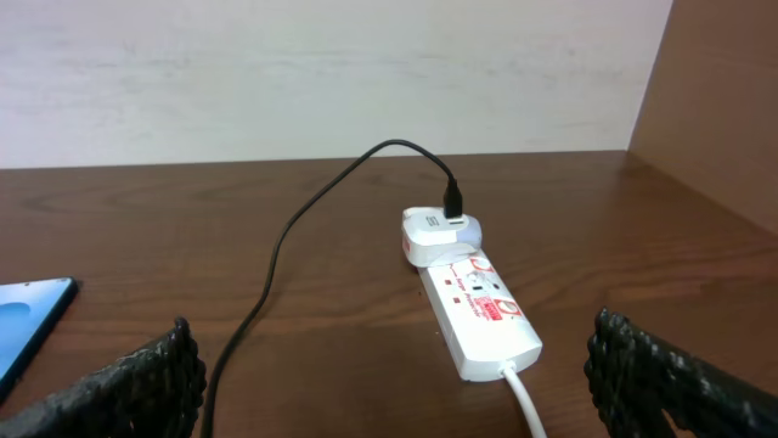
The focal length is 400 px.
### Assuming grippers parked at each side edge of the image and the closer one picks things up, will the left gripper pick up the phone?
yes

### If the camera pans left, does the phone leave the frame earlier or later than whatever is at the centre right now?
later

